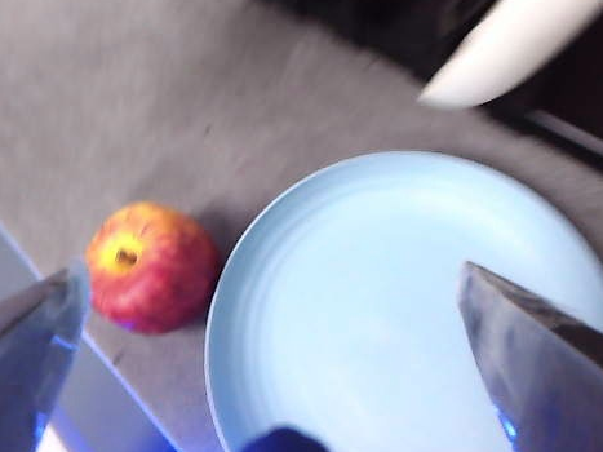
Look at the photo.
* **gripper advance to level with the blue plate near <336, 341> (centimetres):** 15
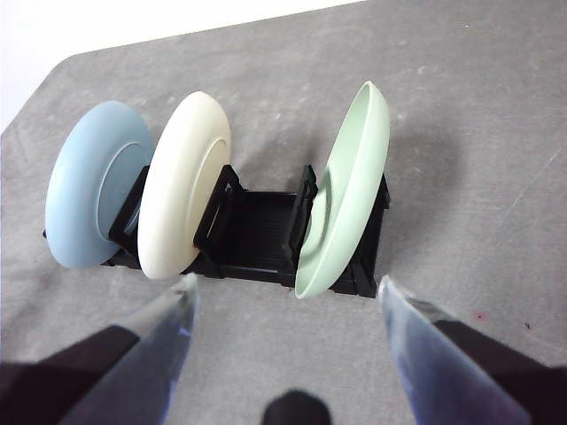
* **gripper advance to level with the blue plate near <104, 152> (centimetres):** 30
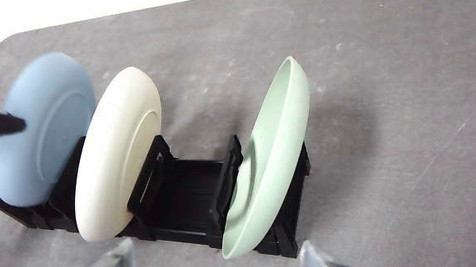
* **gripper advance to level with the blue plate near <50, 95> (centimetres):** 32
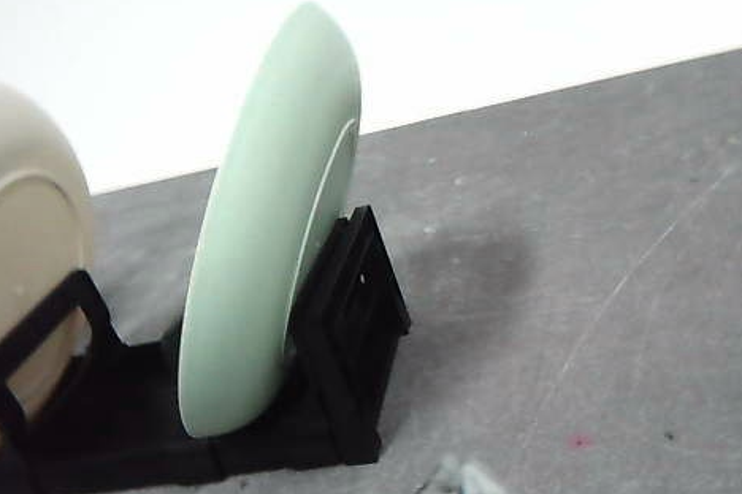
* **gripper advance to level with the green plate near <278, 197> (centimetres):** 13
